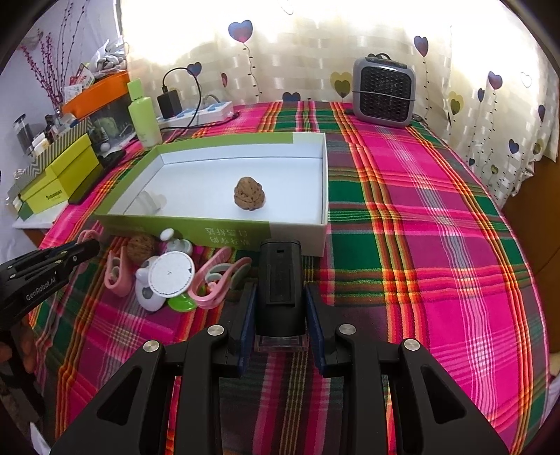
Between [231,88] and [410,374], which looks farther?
[231,88]

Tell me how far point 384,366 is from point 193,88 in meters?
0.69

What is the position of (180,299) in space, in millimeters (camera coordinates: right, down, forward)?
(-69, 46, 137)

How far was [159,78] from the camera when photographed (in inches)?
17.30

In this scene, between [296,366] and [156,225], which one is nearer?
[296,366]

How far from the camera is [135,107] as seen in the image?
0.28 meters

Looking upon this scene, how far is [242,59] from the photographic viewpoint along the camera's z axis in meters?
0.40

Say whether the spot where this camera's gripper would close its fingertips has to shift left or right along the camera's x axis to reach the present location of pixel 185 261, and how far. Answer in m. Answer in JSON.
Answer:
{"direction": "left", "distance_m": 0.061}

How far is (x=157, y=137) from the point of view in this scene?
0.35 m

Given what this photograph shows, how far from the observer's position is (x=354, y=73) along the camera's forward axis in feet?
0.95

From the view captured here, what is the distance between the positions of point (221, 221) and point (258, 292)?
0.06 m

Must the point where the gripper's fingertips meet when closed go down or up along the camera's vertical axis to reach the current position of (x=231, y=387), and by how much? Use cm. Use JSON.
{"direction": "down", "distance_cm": 5.5}

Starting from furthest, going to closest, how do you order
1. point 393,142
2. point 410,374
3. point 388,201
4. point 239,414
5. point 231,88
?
1. point 231,88
2. point 393,142
3. point 388,201
4. point 239,414
5. point 410,374

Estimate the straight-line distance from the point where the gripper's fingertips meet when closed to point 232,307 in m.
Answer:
0.04

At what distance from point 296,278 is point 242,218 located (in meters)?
0.10

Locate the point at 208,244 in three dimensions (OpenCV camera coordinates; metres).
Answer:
(-0.057, 0.008, 0.170)

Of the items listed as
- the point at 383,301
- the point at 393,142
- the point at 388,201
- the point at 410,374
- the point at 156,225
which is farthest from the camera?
the point at 393,142

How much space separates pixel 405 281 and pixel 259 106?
0.48 meters

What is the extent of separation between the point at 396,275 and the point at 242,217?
139 mm

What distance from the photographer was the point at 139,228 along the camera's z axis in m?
0.17

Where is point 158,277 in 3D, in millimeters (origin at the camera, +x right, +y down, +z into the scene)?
(-77, 27, 122)

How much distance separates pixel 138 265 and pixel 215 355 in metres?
0.15

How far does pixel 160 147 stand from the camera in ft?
0.87

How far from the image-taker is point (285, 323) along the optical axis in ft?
0.33

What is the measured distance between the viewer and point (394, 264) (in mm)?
148

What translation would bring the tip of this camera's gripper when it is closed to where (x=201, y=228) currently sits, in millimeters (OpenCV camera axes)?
(-59, -42, 25)

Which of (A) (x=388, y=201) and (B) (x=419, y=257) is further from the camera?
(A) (x=388, y=201)
